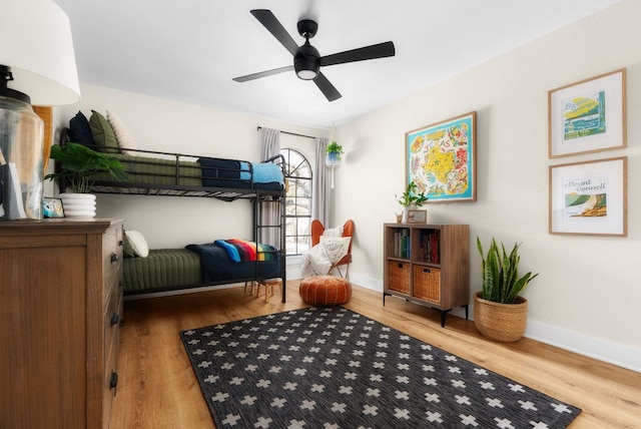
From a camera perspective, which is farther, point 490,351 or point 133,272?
point 133,272

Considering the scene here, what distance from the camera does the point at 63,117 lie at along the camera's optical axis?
10.9 ft

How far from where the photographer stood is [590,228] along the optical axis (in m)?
2.34

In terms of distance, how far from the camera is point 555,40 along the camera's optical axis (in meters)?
2.55

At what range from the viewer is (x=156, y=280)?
298 cm

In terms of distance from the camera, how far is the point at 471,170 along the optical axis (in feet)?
10.3

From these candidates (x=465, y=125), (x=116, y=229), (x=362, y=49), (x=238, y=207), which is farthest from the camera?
(x=238, y=207)

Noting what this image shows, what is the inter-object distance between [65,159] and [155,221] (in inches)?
87.7

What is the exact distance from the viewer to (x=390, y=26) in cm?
247

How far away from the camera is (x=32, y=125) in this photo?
95 cm

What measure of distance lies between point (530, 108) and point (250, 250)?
308 cm

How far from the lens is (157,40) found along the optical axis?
8.77 feet

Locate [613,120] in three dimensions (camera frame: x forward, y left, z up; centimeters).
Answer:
(224, -216, 69)

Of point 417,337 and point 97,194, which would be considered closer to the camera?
point 417,337

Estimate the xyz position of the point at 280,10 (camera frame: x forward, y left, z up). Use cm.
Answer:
(228, 30, 153)

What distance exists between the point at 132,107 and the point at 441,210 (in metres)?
3.93

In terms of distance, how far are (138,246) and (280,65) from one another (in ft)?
7.38

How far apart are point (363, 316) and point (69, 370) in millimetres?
2578

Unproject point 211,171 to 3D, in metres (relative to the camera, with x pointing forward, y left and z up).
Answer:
(3.34, 1.20, 0.47)

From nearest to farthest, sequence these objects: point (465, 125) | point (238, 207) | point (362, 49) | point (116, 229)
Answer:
point (116, 229)
point (362, 49)
point (465, 125)
point (238, 207)

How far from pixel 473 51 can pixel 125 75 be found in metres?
3.61

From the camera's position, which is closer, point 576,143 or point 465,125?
point 576,143

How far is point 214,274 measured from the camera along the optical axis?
3.23m
